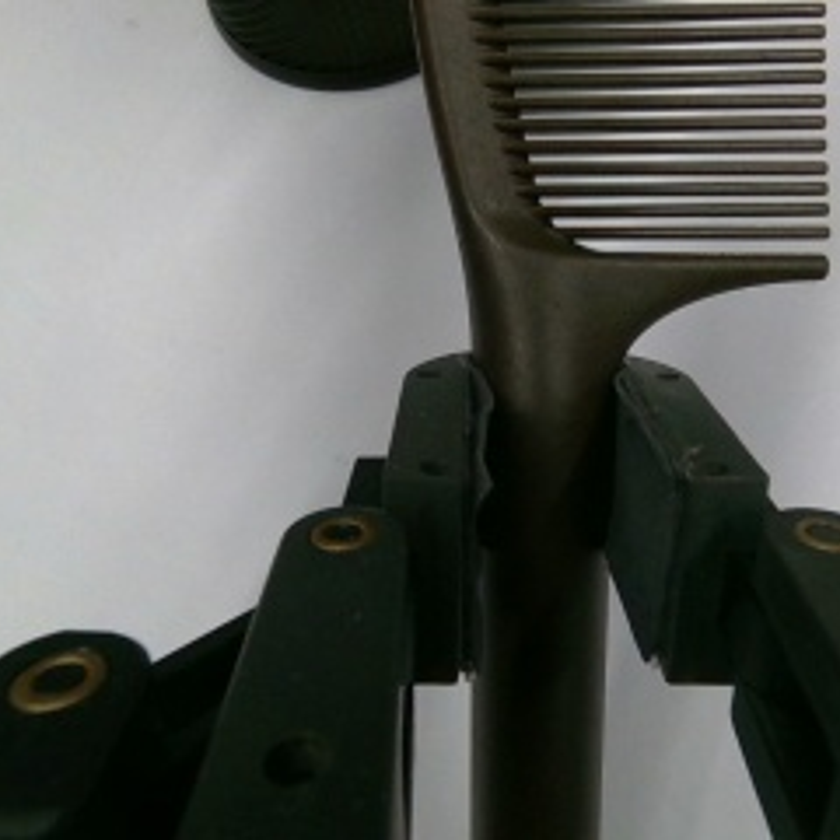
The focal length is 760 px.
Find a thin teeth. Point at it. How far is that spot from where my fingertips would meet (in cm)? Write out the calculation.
Where the fingertips would meet: at (555, 470), depth ≈ 11.4 cm
Thin teeth: at (631, 99), depth ≈ 9.5 cm
Ahead = object depth - fingertip depth = 9.5 - 11.4 = -1.9 cm
Right of the fingertips ≈ 0.8 cm
Down from the fingertips ≈ -4.8 cm
Distance = √(ahead² + right² + down²) = √((-1.9)² + 0.8² + (-4.8)²) = 5.2 cm
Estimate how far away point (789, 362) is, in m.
0.163
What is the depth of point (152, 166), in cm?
19.2
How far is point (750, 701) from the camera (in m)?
0.074
